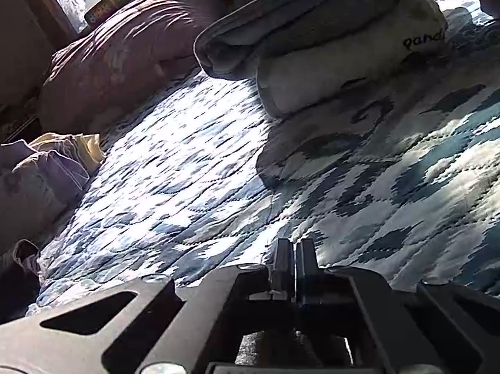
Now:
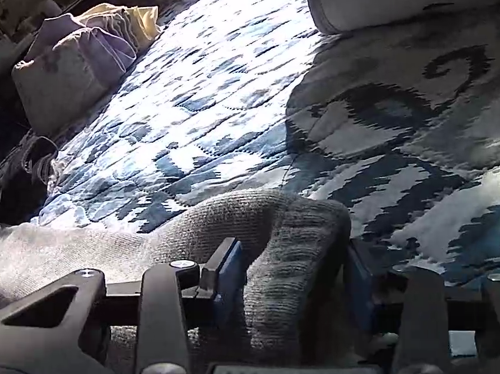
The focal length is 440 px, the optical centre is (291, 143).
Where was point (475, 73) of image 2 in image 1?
[385, 111]
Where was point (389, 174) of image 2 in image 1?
[343, 173]
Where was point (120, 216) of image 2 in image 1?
[134, 268]
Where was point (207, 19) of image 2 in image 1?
[152, 137]
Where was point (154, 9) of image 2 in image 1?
[96, 137]
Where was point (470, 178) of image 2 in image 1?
[395, 160]
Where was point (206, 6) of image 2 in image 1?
[144, 130]
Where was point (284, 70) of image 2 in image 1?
[245, 149]
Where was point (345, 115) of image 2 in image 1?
[303, 159]
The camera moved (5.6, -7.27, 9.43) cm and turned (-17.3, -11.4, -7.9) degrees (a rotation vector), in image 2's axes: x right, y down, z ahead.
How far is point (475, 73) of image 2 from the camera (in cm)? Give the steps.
In image 1: (385, 111)
Lens distortion: too large to triangulate
Estimated depth ≈ 20.8 cm
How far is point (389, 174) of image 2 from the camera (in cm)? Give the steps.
In image 1: (343, 173)
Lens distortion: small
With the camera's turn undone = (343, 173) rotated by (17.3, 11.4, 7.9) degrees = (442, 50)
Shift in y = 50 − 174 = -124 px
Pixels from centre = 50 − 143 = -93 px
Depth = (focal length × move down − pixels from centre × move ahead) ÷ shift = (440 × (-7.27) − (-93) × 9.43) ÷ (-124) = (-3198.8 − (-876.99)) ÷ (-124) = -2321.81 ÷ (-124) = 18.7 cm
